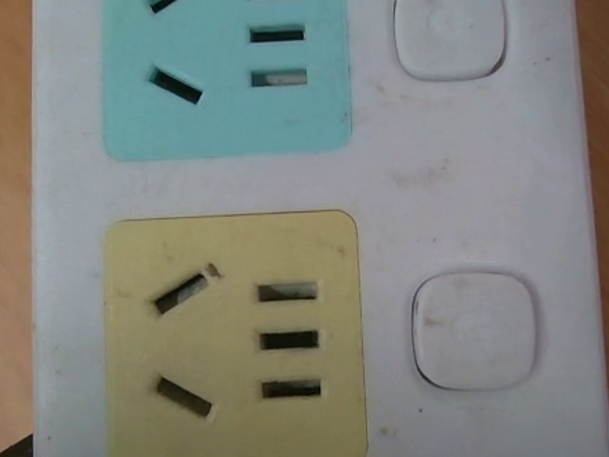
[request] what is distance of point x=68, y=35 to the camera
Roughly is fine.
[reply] Point x=68, y=35 sits about 8 cm away.
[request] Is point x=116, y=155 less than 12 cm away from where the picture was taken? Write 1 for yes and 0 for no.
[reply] 1
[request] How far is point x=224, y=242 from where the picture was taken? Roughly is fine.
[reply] I'd say 7 cm.
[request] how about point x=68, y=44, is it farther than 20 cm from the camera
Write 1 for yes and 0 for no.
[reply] 0
